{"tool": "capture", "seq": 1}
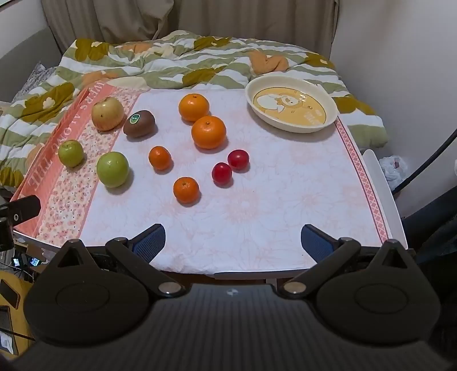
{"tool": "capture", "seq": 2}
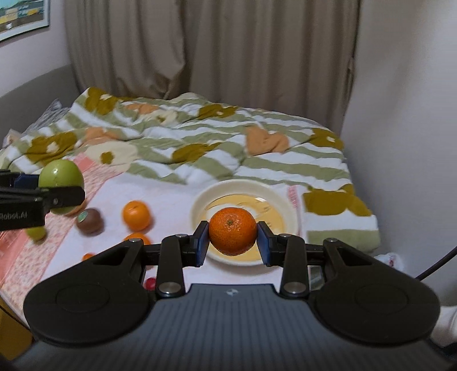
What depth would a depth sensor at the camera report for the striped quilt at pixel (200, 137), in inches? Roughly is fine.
40
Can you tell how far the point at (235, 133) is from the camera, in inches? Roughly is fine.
42
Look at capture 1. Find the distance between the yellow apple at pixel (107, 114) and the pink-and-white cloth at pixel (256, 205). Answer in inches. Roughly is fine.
13
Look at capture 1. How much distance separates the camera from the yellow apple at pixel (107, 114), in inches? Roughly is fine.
14
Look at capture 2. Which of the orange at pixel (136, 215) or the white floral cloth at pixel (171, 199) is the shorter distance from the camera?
orange
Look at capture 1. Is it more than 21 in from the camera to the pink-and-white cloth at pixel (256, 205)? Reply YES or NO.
NO.
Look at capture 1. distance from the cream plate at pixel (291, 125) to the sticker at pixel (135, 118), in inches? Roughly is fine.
11
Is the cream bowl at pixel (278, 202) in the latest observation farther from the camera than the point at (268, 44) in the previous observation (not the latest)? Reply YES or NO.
NO.
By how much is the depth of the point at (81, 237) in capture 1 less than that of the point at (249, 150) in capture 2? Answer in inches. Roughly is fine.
27
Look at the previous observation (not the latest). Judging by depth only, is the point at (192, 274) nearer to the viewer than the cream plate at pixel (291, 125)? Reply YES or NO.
YES.
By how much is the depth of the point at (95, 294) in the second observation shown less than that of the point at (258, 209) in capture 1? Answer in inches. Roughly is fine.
10
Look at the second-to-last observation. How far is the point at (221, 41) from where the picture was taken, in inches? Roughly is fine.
46
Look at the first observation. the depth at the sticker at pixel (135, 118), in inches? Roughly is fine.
14
